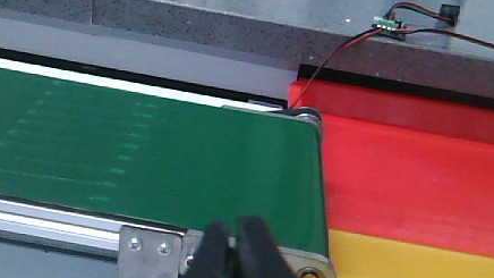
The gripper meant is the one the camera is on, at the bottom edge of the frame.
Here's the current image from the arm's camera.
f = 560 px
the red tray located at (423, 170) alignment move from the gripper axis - right by 174 mm and down by 163 mm
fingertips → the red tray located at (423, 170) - 441 mm
